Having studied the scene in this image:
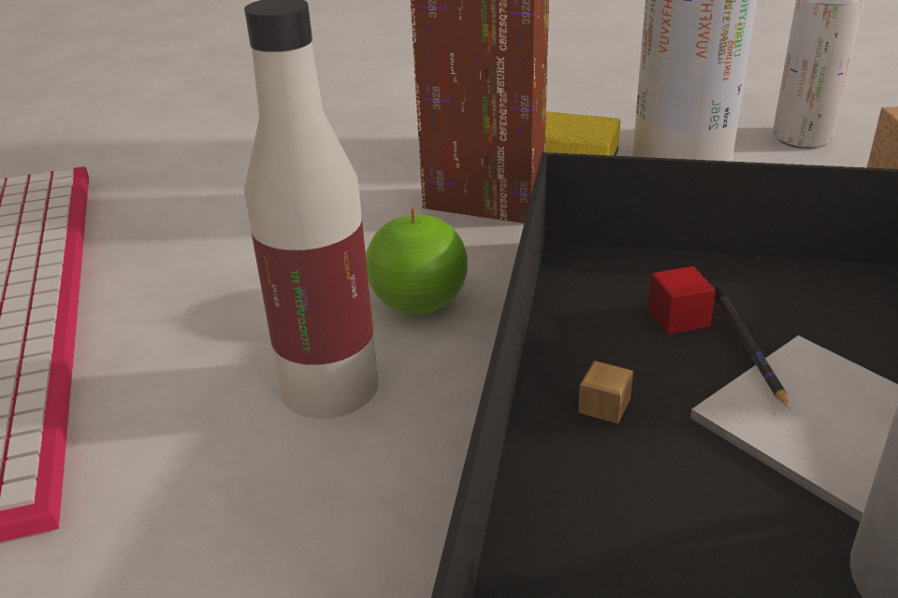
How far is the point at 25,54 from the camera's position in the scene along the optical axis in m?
1.115

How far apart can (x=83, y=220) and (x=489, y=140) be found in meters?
0.336

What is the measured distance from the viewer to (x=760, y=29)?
3.597ft

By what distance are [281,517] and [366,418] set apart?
85 mm

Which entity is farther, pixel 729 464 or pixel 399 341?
pixel 399 341

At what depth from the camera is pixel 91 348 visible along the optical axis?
1.946 feet

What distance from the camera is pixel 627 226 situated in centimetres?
66.2

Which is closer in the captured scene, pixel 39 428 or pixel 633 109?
pixel 39 428

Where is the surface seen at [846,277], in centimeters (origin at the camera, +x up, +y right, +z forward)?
(1.5, 27.7, 62.6)

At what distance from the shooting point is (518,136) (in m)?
0.673

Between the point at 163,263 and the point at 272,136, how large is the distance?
27.7cm

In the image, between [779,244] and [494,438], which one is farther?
[779,244]

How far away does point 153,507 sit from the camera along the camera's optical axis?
1.549 ft

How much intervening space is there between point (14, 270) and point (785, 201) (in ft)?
1.811

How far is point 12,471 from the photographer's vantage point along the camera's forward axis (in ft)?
1.556

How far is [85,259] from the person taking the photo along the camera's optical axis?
27.18 inches

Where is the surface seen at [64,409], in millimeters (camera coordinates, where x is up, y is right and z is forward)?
(-65, -225, 525)
